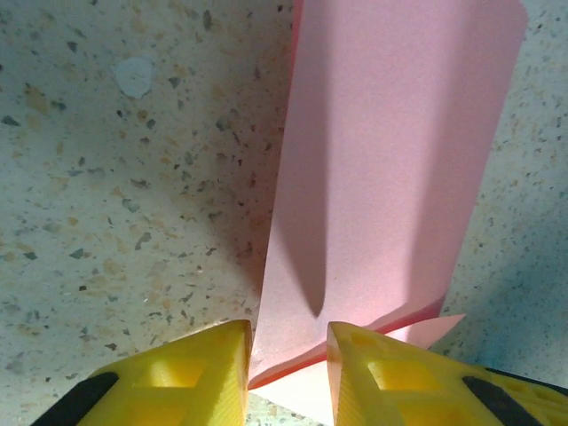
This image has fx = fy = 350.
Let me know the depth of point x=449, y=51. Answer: I'd estimate 10.4cm.
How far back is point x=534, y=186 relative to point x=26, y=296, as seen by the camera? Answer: That's about 7.9cm.
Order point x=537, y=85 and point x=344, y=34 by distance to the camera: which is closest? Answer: Point x=344, y=34 is closer.
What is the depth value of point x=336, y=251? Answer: 10.6cm, roughly.
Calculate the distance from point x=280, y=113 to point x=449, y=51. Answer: That's roughly 5.9cm.
